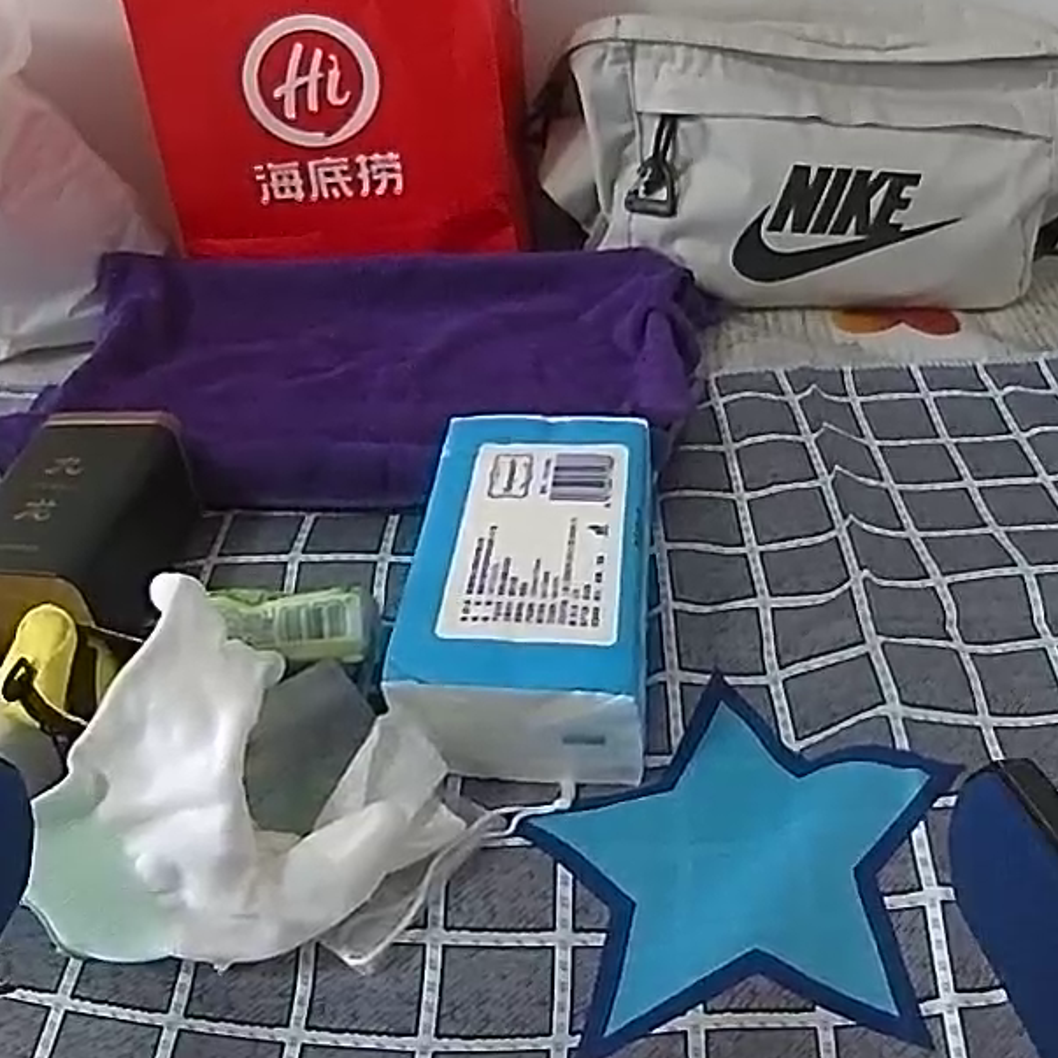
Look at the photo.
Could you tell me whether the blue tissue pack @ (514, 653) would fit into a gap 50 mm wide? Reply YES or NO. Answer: NO.
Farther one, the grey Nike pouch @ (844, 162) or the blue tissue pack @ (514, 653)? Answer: The grey Nike pouch.
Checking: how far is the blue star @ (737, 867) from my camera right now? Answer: 348 mm.
